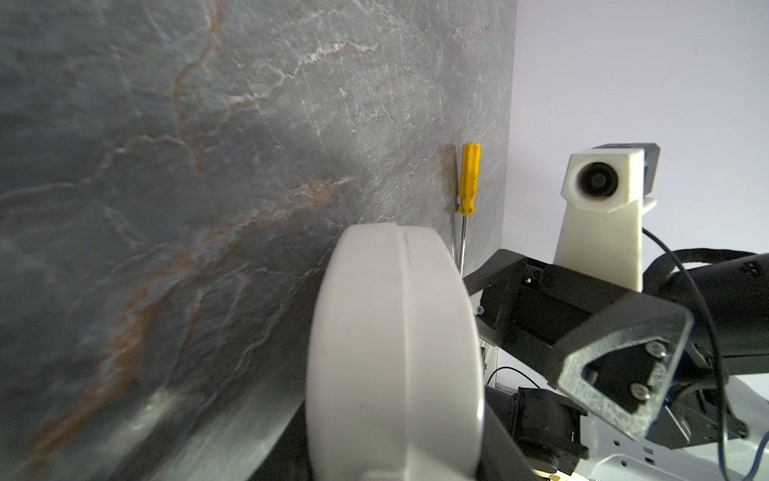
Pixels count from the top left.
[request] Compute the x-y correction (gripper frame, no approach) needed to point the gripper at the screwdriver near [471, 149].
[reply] In gripper coordinates, pointing the fingers straight at the screwdriver near [471, 149] calls for a shift of 0.081 meters to the right and 0.041 meters up.
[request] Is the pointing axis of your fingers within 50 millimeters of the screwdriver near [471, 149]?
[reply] no
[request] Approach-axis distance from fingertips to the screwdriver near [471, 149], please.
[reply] The forward distance from the fingertips along the gripper's pointing direction to the screwdriver near [471, 149] is 0.207 meters.
